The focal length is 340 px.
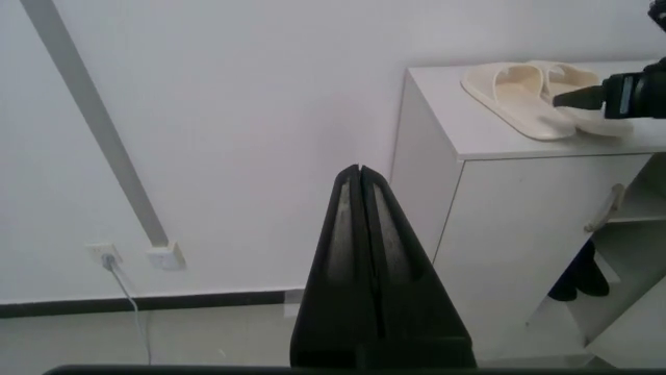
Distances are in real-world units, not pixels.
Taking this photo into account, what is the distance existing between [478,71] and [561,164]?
0.155m

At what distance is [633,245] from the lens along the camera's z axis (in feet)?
1.918

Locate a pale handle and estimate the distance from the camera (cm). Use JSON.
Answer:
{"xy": [607, 208], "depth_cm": 39.1}

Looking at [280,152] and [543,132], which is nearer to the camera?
[543,132]

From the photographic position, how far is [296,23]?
468 millimetres

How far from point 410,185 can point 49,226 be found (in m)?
0.699

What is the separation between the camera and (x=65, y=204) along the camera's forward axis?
0.636 metres

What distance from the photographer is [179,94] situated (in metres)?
0.517

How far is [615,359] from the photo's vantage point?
25.86 inches

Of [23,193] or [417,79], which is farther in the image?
[23,193]

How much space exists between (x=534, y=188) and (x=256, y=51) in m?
0.400

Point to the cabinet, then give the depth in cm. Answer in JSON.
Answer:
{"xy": [458, 208], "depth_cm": 37.3}

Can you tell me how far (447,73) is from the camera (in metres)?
0.482

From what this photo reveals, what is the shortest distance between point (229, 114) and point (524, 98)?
417 mm

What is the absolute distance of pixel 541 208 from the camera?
39.0cm

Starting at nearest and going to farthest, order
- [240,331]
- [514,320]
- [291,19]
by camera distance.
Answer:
[291,19] < [514,320] < [240,331]

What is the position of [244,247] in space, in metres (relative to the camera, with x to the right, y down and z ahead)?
(-0.191, 0.119, 0.750)

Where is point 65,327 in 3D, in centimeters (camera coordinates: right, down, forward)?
(-66.1, 33.4, 84.0)

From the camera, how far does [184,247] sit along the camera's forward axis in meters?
0.736
